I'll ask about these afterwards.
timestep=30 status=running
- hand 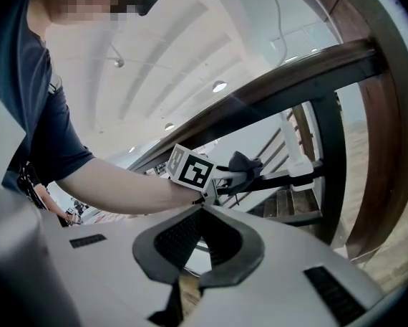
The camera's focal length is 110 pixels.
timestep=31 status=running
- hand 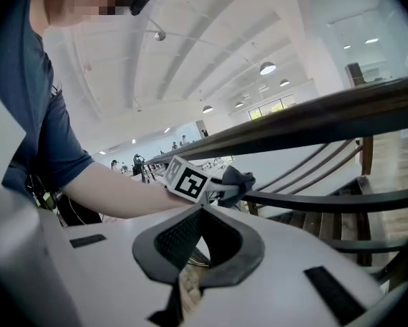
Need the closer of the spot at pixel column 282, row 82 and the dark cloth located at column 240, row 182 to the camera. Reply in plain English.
The dark cloth located at column 240, row 182 is nearer.
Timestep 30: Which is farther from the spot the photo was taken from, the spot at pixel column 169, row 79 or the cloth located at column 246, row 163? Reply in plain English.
I'd go with the spot at pixel column 169, row 79.
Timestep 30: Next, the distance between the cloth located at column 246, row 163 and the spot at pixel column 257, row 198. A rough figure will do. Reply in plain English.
Around 2.1 metres.
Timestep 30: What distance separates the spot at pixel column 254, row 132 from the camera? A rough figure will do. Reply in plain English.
Roughly 1.5 metres from the viewpoint.
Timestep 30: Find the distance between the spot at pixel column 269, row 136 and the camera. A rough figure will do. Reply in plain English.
Maybe 1.4 metres.
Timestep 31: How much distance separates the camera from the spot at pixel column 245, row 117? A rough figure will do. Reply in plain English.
It's roughly 6.2 metres from the lens.
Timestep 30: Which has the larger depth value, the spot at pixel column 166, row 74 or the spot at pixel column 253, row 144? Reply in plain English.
The spot at pixel column 166, row 74 is deeper.
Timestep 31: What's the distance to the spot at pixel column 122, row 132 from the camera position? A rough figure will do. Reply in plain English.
It's roughly 3.9 metres from the lens.
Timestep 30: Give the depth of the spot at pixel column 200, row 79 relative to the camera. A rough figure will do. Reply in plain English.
Roughly 4.0 metres.
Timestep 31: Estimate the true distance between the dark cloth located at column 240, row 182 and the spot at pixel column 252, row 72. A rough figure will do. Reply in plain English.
It's about 6.0 metres.
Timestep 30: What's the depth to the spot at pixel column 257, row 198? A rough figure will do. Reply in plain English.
Roughly 2.0 metres from the viewpoint.
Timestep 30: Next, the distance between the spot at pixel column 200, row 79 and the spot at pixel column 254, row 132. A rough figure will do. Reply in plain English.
Close to 4.1 metres.
